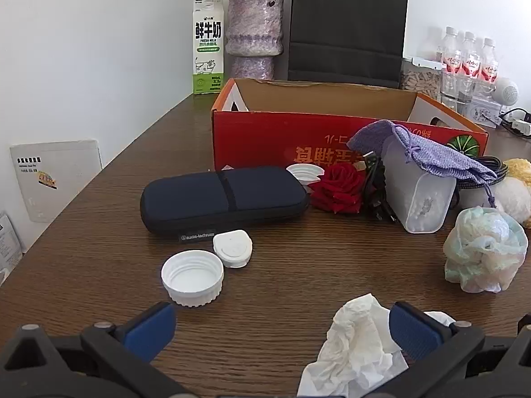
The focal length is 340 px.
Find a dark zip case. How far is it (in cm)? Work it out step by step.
Location: (225, 200)
Edge pixels: (139, 210), (306, 192)
Apparent size = sqrt((306 - 139)**2 + (210 - 192)**2) = 168 px
Physical size ~ 14.3 cm
Depth = focal length * physical size / apparent size = 340 * 14.3 / 168 = 28.9 cm
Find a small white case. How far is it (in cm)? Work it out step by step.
Location: (233, 248)
Edge pixels: (215, 253), (252, 246)
Apparent size = sqrt((252 - 215)**2 + (253 - 246)**2) = 38 px
Physical size ~ 2.7 cm
Depth = focal length * physical size / apparent size = 340 * 2.7 / 38 = 24.2 cm
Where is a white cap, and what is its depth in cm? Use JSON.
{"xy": [192, 279], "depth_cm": 21.1}
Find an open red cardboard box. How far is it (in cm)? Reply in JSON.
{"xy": [268, 137], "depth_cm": 34.3}
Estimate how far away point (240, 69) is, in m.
0.71
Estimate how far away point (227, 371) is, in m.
0.17
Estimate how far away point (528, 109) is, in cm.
79.9
